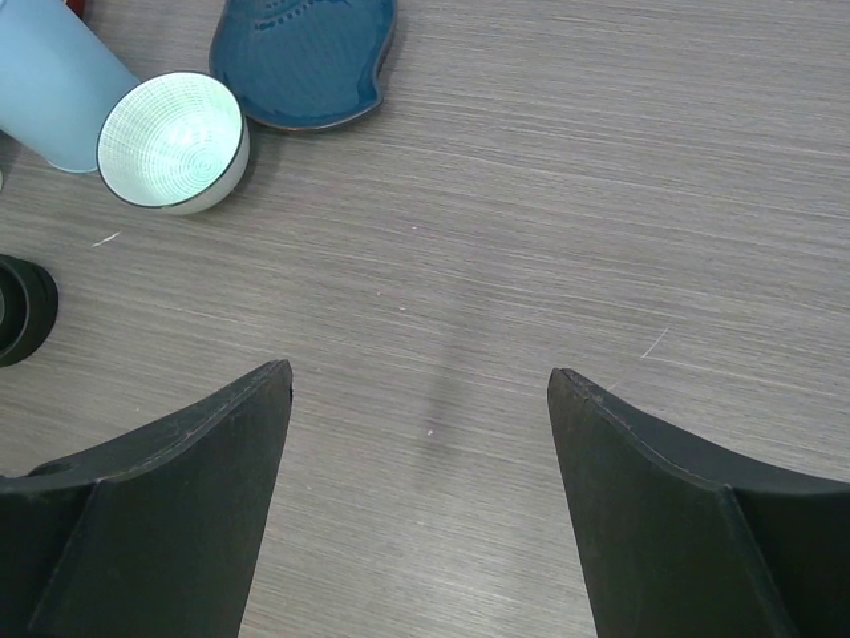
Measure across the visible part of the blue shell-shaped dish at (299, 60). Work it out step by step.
Actual size ≈ 14.1 cm
Edges: (210, 65), (380, 65)
Size in the image = 380 - 210 = 170 px
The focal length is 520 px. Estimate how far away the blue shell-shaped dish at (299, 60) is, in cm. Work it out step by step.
Distance = focal length × actual size / size in the image = 520 × 14.1 / 170 = 43.1 cm
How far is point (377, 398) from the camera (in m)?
0.367
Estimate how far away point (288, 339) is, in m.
0.385
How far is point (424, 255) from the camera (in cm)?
39.0
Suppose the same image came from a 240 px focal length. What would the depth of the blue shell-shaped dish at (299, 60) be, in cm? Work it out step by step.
Distance = focal length × actual size / size in the image = 240 × 14.1 / 170 = 19.9 cm
